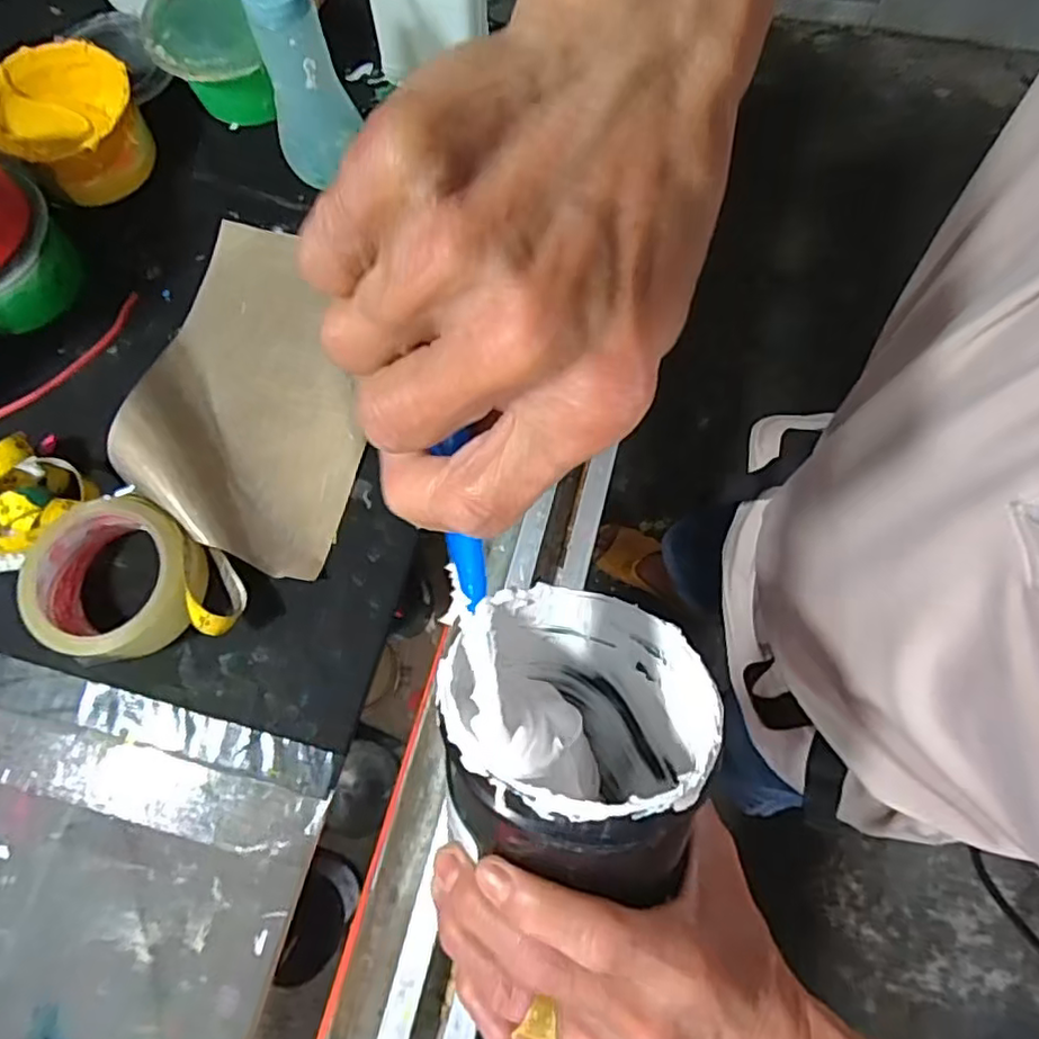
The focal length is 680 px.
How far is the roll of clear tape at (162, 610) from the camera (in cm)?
44.7
